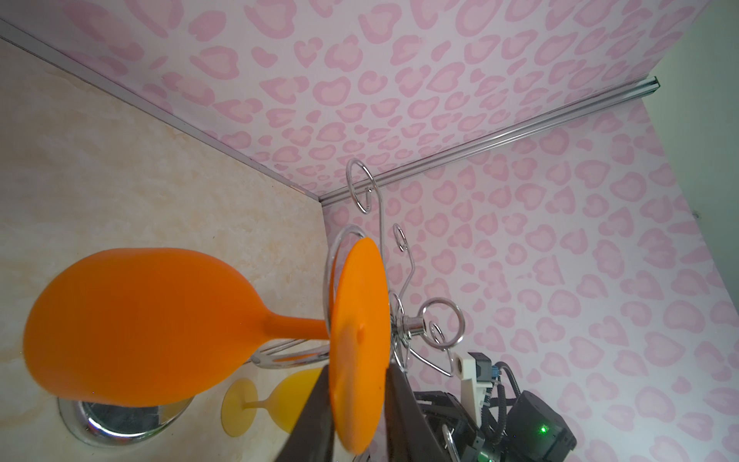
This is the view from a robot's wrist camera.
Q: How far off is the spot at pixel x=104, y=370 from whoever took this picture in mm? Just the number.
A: 121
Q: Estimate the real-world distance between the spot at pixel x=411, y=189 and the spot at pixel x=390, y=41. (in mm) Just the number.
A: 478
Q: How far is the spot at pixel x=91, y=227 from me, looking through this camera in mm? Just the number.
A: 299
